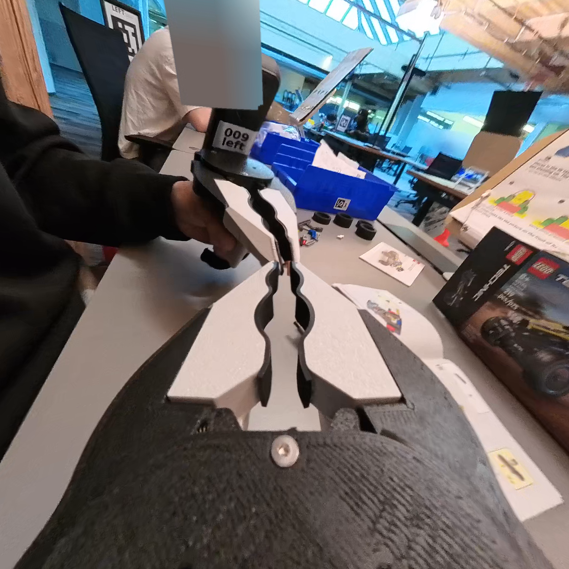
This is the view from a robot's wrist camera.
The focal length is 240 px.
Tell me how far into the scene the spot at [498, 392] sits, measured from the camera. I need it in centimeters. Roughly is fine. The depth is 27 cm.
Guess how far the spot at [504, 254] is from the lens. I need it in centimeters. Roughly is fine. Looks like 30 cm.
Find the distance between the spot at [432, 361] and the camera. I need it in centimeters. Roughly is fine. It's roughly 28 cm from the lens.
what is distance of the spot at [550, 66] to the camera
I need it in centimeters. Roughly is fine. The spot at [550, 66] sits about 438 cm away.
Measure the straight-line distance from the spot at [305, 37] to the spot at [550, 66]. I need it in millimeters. My estimate is 4618 mm.
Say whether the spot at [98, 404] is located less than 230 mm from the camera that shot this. Yes.
